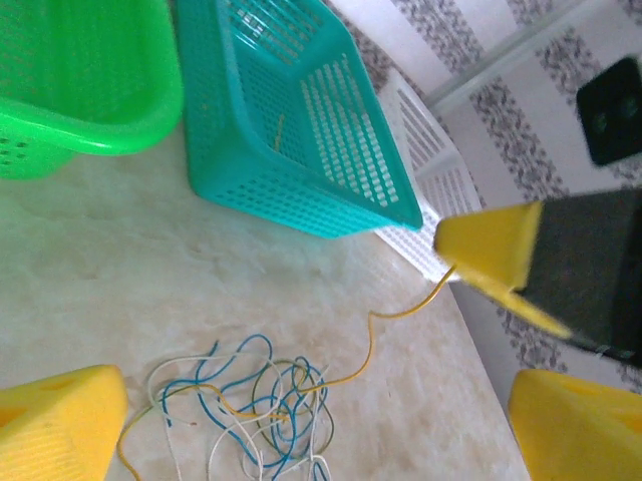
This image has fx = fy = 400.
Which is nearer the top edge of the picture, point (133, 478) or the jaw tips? the jaw tips
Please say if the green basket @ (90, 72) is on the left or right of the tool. left
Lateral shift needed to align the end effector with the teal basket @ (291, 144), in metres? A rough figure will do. left by 0.03 m
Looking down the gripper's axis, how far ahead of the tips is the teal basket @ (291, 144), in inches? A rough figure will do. around 17 in
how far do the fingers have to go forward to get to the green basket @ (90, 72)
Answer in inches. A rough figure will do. around 9 in
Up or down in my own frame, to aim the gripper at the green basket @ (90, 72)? up
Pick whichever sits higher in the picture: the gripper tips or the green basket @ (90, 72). the green basket @ (90, 72)
